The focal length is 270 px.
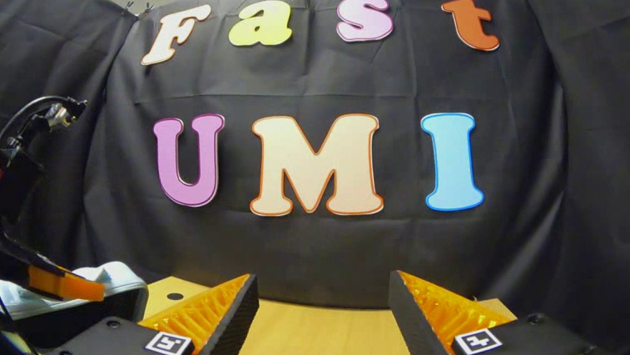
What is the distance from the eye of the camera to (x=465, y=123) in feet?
2.28

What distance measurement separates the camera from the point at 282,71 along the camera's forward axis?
0.78 meters

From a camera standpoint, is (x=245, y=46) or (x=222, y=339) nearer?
(x=222, y=339)

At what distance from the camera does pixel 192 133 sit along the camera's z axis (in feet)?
2.54

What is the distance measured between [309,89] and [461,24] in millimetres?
641

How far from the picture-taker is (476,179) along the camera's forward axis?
68.2 cm

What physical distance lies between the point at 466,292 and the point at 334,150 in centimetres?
67.7

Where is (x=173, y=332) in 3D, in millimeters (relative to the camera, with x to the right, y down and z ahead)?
(-60, 75, 82)

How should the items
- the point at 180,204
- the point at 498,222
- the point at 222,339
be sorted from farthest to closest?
the point at 180,204, the point at 498,222, the point at 222,339

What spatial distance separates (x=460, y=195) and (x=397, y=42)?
59.0cm

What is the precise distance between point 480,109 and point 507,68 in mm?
237

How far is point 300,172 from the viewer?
2.469 feet

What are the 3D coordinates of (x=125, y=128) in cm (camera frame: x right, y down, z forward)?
(-71.6, -19.0, 79.9)

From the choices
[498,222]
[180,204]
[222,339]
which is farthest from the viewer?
[180,204]

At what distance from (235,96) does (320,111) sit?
276 millimetres

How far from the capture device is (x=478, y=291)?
0.69 metres

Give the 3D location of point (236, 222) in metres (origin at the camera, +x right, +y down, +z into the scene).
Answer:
(-0.235, 0.154, 0.768)

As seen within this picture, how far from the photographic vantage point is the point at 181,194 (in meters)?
0.78

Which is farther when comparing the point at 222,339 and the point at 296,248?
the point at 296,248

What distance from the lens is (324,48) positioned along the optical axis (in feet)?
2.56

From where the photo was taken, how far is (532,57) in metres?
0.64

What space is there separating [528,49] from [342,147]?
0.85 m
